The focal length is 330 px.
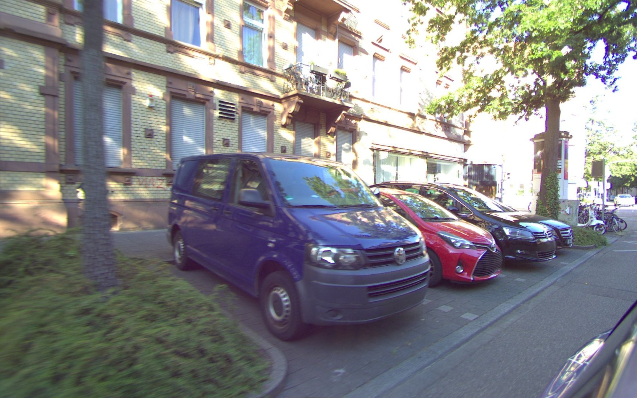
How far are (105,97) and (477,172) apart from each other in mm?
44992

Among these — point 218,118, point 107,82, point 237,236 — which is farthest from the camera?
point 218,118

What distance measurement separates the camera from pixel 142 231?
8634 mm

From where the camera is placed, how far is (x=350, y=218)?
3332 millimetres

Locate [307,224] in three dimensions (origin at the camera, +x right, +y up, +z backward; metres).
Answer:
(-0.07, -0.26, -3.11)

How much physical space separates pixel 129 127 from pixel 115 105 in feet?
2.19

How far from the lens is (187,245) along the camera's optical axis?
525 cm

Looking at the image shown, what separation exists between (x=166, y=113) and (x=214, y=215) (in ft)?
20.8

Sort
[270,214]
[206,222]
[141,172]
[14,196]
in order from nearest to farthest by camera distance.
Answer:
[270,214] < [206,222] < [14,196] < [141,172]

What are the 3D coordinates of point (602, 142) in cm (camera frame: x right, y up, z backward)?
(5277, 927, -6035)

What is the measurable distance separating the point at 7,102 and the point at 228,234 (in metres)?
6.81

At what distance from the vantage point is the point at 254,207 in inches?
147

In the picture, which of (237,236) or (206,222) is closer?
(237,236)

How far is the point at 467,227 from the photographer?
541cm

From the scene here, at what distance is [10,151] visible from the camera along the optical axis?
7.22m

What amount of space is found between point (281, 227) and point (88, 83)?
196 centimetres

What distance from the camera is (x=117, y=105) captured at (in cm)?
887

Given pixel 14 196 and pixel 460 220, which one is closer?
pixel 460 220

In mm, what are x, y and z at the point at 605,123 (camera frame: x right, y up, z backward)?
(54214, 12899, -61297)

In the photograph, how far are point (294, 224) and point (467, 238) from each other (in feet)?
10.6

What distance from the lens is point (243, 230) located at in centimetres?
387

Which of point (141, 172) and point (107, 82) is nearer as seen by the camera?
point (107, 82)

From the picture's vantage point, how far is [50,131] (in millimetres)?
7647
